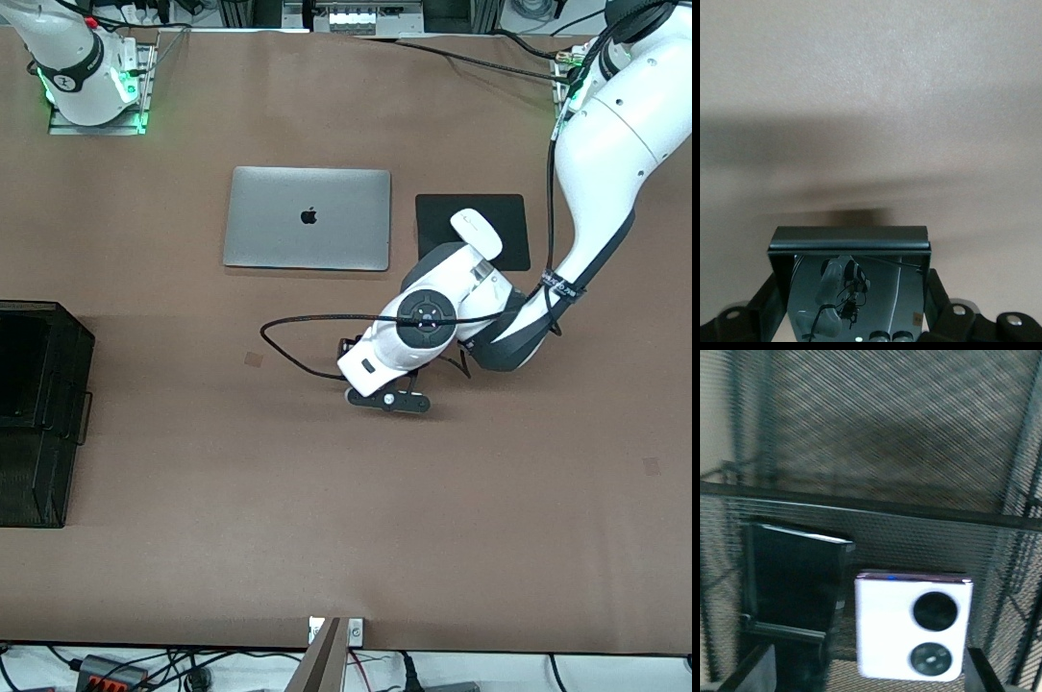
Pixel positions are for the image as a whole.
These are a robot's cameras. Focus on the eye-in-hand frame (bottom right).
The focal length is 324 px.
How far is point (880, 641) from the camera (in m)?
0.23
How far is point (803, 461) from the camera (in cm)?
31.9
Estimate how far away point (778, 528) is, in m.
0.20
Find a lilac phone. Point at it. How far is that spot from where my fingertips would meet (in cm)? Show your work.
Where the fingertips would meet: at (872, 654), depth ≈ 16.4 cm
Lilac phone: at (914, 624), depth ≈ 22.1 cm
Ahead = object depth - fingertip depth = 22.1 - 16.4 = 5.7 cm
Right of the fingertips ≈ 2.5 cm
Down from the fingertips ≈ 0.1 cm
Straight-line distance = √(ahead² + right² + down²) = √(5.7² + 2.5² + 0.1²) = 6.2 cm
